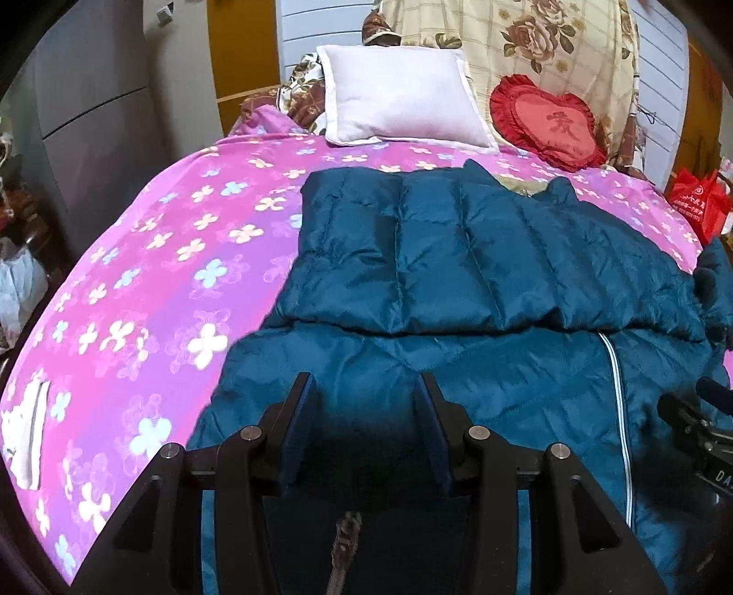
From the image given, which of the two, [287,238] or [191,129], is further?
[191,129]

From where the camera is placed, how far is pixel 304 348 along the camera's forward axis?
151mm

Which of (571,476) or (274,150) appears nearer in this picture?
(571,476)

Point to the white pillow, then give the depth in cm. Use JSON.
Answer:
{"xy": [399, 101], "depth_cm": 51.2}

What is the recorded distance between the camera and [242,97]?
859mm

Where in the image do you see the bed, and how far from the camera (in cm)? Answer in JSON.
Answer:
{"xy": [138, 284], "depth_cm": 25.0}

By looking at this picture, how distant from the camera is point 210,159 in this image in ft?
1.462

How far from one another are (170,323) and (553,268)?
32.8 cm

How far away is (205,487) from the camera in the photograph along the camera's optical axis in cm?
6.3

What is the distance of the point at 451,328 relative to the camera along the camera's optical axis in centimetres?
16.5

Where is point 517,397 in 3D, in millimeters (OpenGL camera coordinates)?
(85, -51, -137)

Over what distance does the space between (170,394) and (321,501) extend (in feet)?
0.458

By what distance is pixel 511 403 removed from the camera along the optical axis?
13.5 cm

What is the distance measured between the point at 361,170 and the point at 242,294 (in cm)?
17.1

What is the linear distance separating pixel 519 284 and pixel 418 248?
3.09 inches

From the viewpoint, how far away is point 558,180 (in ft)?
1.035

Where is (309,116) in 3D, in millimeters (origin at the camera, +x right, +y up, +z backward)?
(-161, 529, -641)

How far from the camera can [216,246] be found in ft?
0.942

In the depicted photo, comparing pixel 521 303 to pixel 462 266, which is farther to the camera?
pixel 462 266
